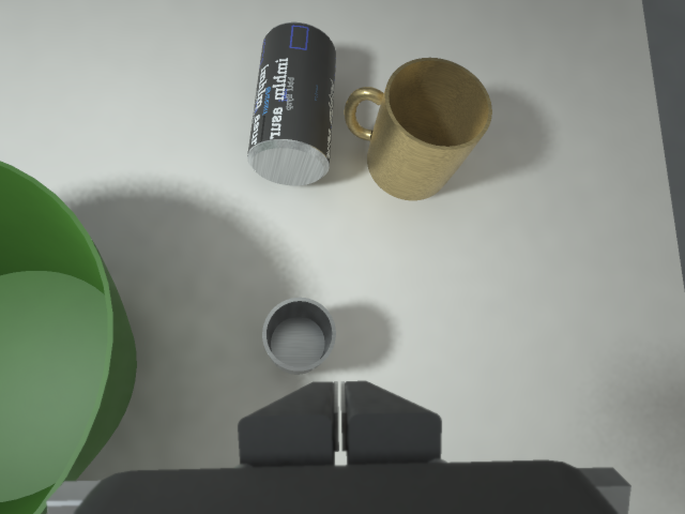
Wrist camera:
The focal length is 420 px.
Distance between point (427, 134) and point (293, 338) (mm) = 231
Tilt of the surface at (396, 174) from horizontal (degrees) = 89
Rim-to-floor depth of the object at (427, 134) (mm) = 83
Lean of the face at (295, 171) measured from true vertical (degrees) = 0
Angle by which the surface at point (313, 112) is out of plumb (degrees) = 60
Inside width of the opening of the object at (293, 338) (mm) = 43
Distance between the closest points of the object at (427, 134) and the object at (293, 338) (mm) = 130
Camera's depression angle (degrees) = 70
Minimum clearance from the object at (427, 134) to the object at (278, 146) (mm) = 10
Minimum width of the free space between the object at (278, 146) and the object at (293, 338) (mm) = 111
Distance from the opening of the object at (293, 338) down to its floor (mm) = 53
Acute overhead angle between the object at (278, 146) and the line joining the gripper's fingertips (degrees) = 86
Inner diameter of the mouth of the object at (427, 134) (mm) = 77
